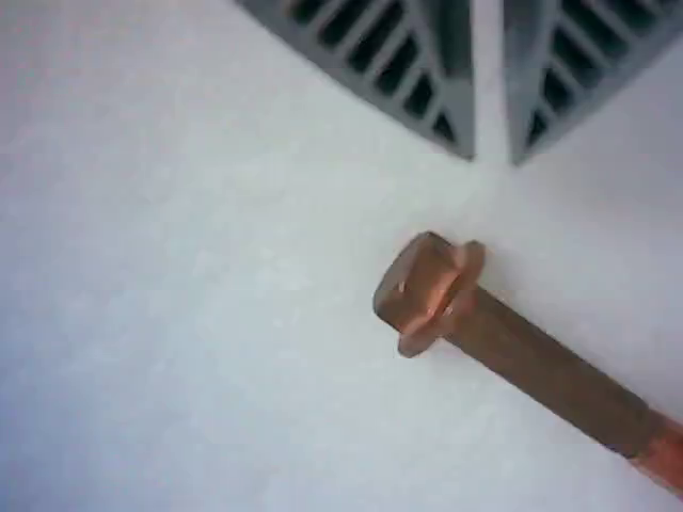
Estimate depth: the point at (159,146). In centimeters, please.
approximately 18.4 centimeters
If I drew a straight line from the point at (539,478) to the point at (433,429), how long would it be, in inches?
approximately 1.4 inches
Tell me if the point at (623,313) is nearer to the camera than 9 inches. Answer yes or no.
yes
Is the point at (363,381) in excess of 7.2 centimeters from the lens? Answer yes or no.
yes
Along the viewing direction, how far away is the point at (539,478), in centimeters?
approximately 14.8 centimeters
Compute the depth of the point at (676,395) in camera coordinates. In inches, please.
approximately 6.1 inches
